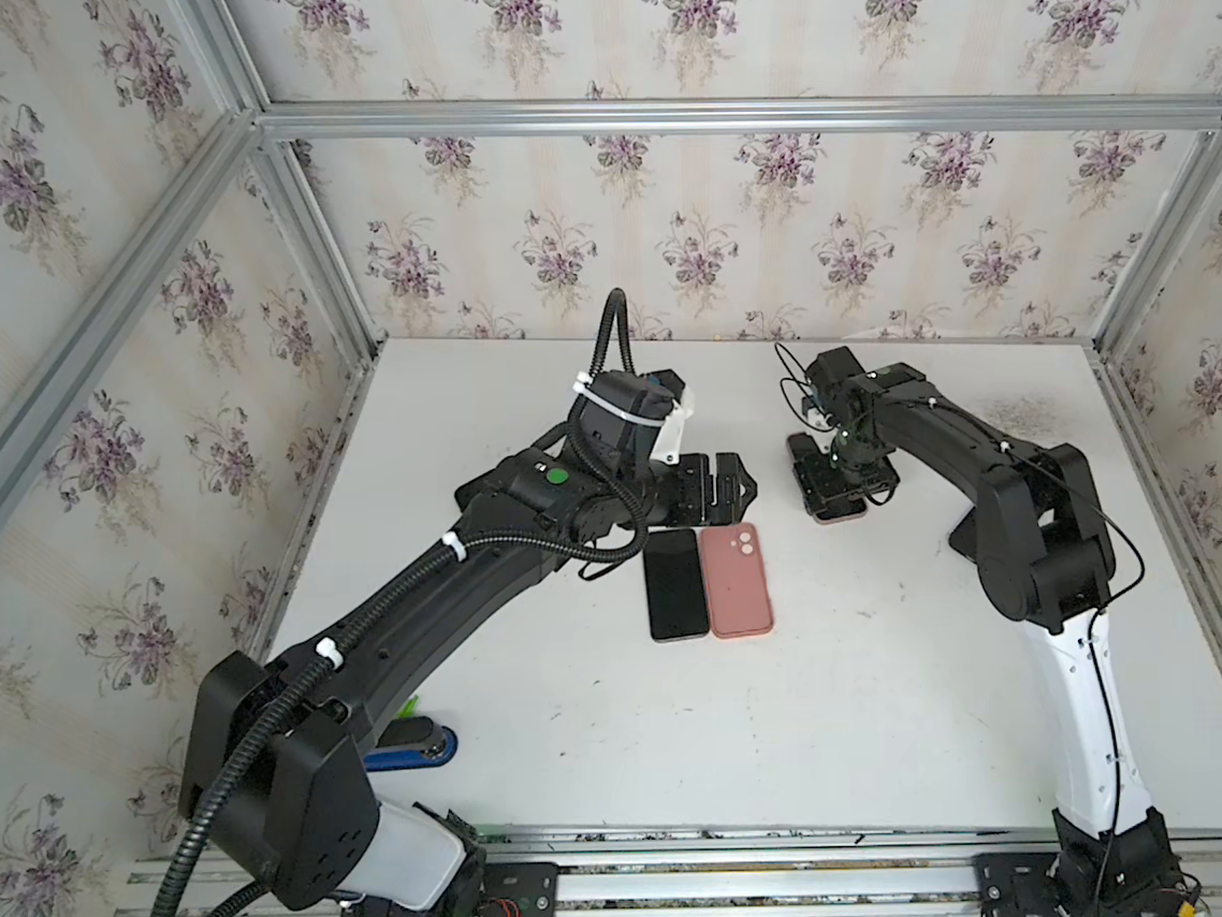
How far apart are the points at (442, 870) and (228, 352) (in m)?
0.655
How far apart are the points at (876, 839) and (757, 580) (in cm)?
30.6
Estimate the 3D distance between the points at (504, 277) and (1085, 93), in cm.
84.3
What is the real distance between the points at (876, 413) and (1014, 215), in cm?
53.6
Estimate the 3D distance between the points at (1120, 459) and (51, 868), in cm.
127.1
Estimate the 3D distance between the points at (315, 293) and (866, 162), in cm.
80.5
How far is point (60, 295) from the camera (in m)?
0.710
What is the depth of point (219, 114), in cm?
91.8
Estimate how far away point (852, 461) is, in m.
0.899
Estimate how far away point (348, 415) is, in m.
1.195
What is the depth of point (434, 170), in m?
1.092
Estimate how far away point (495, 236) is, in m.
1.169
